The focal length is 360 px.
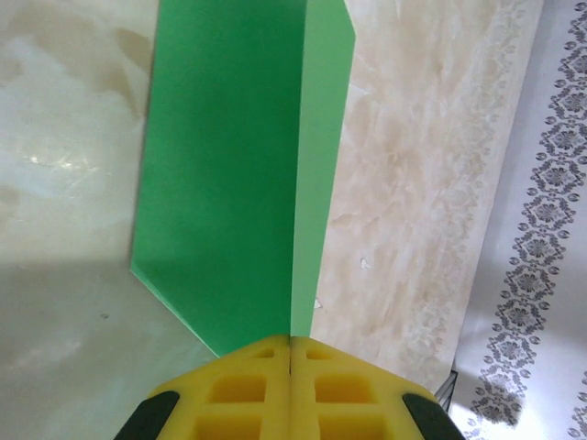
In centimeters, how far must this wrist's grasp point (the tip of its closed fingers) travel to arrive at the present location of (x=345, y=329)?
14.2

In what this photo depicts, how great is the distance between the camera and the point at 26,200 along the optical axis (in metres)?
0.079

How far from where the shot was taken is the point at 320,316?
19.8cm

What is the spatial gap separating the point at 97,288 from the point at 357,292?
0.545ft

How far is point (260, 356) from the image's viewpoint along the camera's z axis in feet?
0.264

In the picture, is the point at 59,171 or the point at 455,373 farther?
the point at 455,373

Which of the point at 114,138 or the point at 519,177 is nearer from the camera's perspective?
the point at 114,138

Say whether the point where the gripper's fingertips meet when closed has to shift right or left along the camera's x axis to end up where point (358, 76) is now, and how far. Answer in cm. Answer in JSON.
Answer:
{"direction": "right", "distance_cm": 3.4}

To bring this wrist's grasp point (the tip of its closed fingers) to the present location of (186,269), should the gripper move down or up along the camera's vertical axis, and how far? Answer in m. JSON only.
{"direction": "up", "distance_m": 0.021}

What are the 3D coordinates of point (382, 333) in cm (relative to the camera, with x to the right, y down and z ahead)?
(7.4, 8.7, 28.3)

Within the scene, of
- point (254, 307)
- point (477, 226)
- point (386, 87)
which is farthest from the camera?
point (477, 226)

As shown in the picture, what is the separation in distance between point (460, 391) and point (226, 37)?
2.410 ft

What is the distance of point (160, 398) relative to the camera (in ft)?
0.204

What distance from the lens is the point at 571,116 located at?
22.30 inches

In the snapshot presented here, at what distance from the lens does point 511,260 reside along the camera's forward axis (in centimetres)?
60.6

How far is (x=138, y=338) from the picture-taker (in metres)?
0.109

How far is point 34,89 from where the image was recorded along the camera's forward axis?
0.076 metres

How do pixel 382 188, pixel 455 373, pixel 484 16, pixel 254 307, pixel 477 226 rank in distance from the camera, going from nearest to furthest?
pixel 254 307 → pixel 382 188 → pixel 484 16 → pixel 477 226 → pixel 455 373

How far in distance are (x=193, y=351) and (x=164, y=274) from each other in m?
0.039

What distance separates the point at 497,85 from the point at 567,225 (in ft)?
0.966

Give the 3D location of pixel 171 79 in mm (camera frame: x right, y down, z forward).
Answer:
(-30, -38, 94)

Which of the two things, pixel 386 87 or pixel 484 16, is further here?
pixel 484 16

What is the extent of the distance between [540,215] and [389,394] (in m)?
0.657

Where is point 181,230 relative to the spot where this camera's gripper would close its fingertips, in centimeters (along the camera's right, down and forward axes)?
(-3.1, -3.2, 0.7)

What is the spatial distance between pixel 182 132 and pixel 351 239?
0.133m

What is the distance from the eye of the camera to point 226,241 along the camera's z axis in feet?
0.336

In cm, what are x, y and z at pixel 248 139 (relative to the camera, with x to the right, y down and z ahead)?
(-1.1, -2.2, 9.7)
